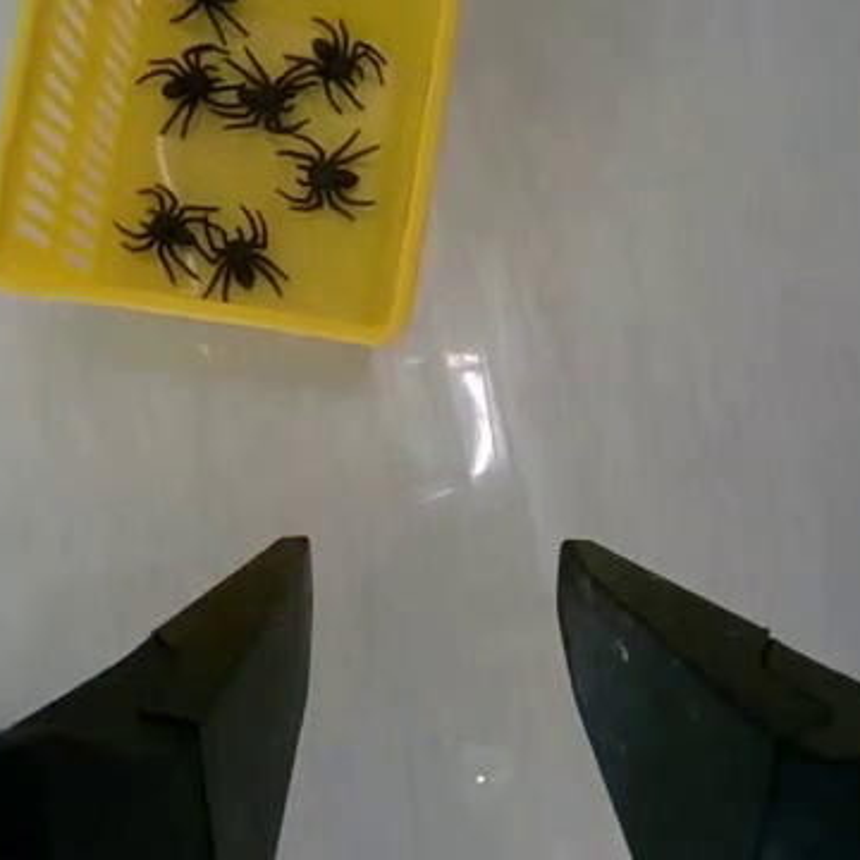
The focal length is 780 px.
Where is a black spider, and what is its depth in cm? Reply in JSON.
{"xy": [330, 180], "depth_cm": 25.1}
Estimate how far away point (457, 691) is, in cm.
24.5
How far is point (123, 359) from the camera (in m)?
0.25
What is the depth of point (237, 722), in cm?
6.8
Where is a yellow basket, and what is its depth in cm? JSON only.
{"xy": [82, 156], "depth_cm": 23.2}
